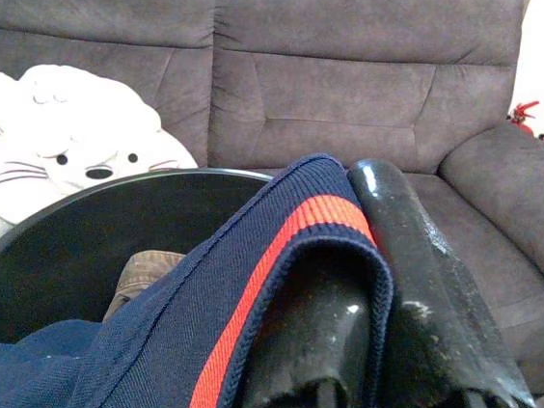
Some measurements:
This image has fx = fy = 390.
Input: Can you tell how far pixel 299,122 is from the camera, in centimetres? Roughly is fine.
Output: 102 centimetres
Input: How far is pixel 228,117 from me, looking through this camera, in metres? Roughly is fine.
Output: 1.02 metres
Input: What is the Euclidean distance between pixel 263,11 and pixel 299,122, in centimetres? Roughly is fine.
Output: 30 centimetres
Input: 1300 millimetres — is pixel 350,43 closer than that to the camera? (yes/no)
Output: yes
